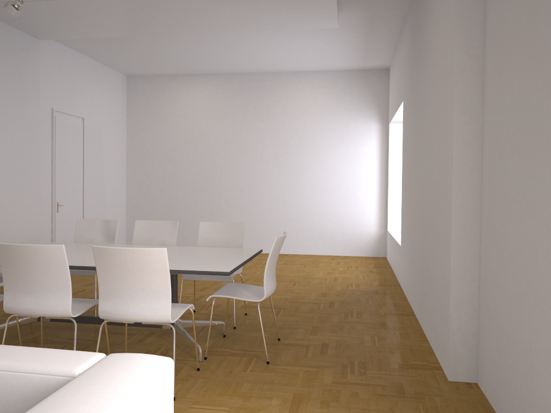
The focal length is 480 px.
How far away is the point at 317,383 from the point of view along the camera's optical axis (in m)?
3.15

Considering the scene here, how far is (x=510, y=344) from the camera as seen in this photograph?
2538mm

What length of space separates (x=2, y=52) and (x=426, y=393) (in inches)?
241

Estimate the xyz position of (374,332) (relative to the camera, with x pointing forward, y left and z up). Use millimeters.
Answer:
(4285, -892, -1218)

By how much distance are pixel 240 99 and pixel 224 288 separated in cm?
608

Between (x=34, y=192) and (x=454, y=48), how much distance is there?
579cm

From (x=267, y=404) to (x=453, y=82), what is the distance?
7.80 feet

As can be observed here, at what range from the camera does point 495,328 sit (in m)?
2.80

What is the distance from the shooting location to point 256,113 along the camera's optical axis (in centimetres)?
924

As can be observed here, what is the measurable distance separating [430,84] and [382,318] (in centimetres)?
228

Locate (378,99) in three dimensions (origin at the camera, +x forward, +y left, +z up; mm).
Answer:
(8876, -1907, 1811)

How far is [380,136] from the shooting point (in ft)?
29.2

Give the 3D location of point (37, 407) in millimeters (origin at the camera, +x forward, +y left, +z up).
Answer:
(951, 475, -421)

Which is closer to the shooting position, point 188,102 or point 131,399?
point 131,399

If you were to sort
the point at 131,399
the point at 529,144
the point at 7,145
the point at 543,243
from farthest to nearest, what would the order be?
the point at 7,145 → the point at 529,144 → the point at 543,243 → the point at 131,399

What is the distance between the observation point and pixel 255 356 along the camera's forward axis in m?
3.64

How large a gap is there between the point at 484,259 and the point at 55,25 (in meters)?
5.74

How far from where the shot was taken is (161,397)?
1158 mm

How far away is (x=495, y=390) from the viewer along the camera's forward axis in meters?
2.78

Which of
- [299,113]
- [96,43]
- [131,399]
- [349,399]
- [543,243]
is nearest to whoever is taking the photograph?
[131,399]

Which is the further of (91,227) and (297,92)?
(297,92)

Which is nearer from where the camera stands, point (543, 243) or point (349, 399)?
point (543, 243)

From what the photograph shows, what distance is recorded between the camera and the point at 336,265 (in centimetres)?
792
